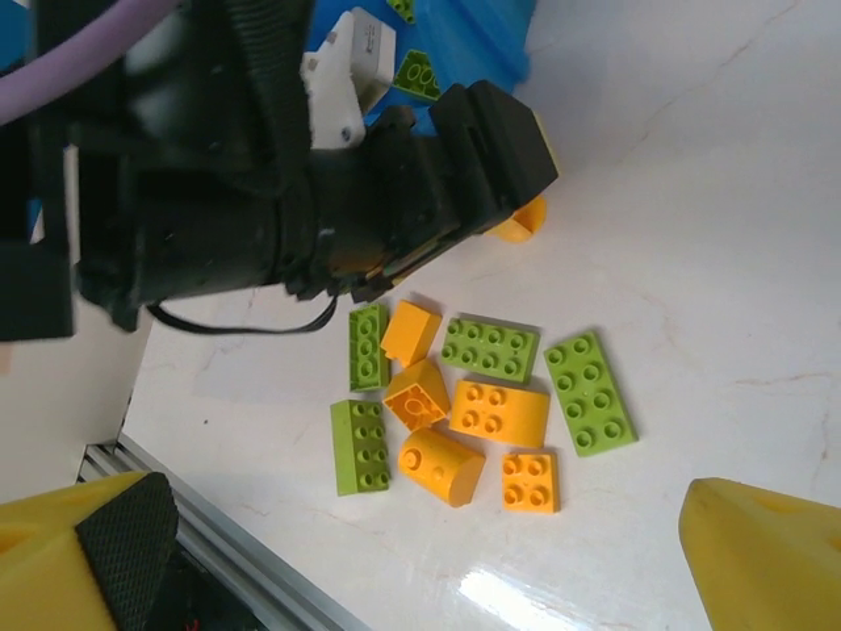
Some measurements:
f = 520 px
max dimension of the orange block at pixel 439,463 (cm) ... 5
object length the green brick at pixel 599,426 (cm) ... 6
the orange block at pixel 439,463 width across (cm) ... 3
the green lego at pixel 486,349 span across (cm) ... 3
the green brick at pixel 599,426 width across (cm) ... 3
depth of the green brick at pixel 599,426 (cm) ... 28
